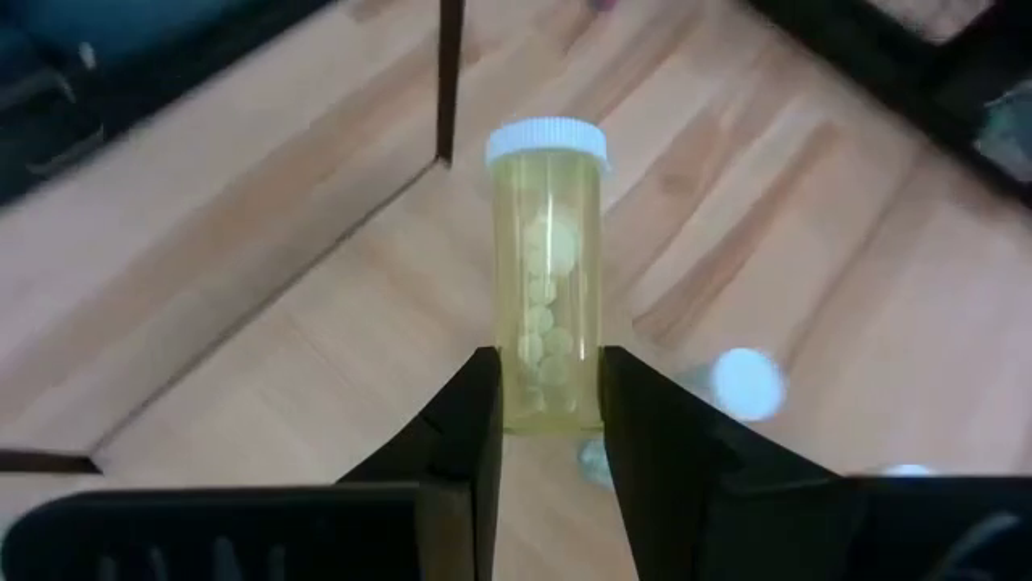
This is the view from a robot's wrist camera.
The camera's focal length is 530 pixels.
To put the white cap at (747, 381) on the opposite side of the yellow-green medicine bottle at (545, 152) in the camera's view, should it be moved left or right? Left
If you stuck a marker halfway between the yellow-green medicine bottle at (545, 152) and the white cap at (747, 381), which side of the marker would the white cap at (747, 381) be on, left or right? Right
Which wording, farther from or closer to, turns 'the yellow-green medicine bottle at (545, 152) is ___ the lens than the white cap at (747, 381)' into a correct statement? Closer to
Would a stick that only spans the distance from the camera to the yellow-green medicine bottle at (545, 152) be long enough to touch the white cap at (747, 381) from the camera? No
